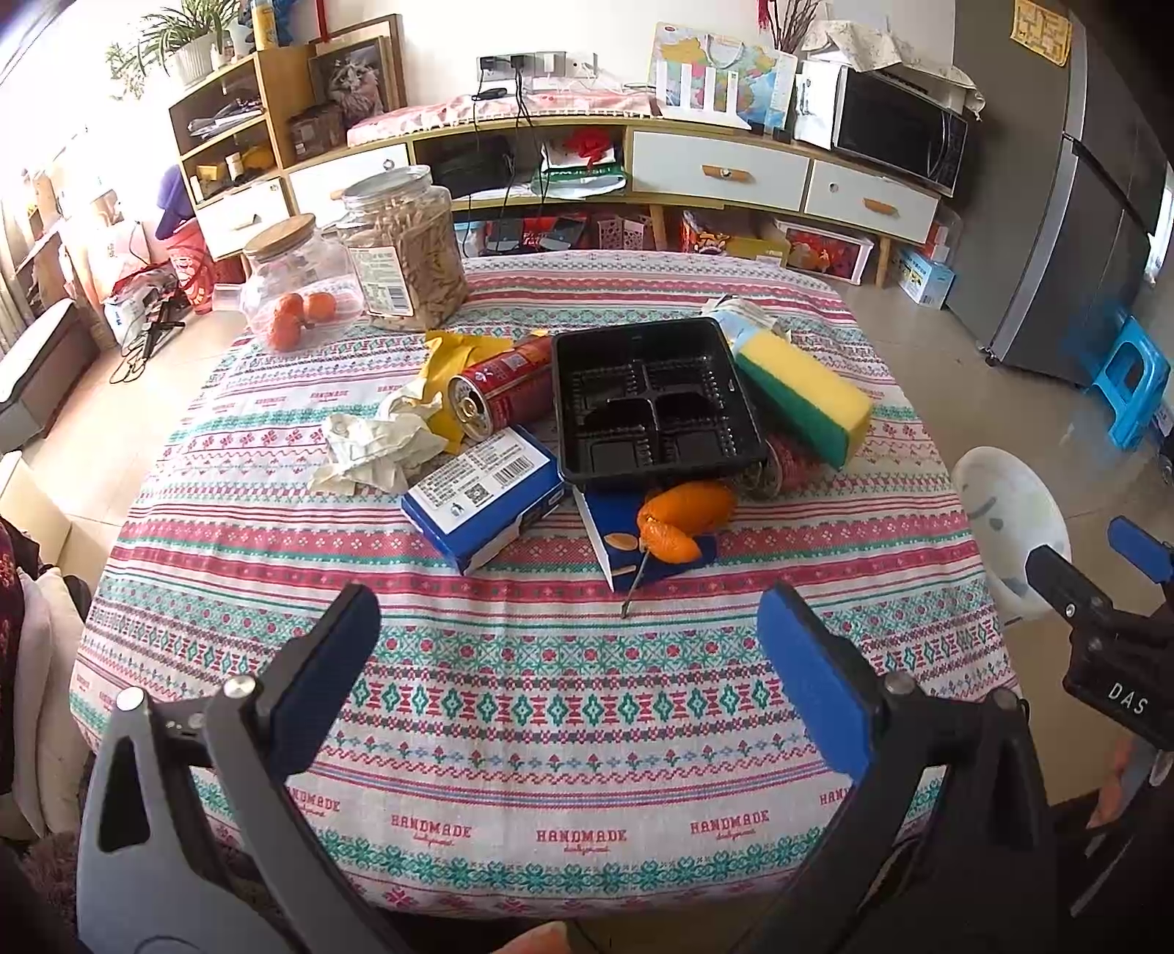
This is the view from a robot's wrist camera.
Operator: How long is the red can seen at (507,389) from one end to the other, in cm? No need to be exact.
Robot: About 7 cm.
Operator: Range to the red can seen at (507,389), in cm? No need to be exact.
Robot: Somewhere near 28 cm.
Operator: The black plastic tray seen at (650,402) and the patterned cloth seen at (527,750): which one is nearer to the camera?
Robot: The patterned cloth, it seems.
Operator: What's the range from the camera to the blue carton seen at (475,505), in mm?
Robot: Somewhere near 250 mm.
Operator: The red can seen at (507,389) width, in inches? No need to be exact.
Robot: Around 2 in across.
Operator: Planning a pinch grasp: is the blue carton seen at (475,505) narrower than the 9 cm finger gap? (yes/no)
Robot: yes
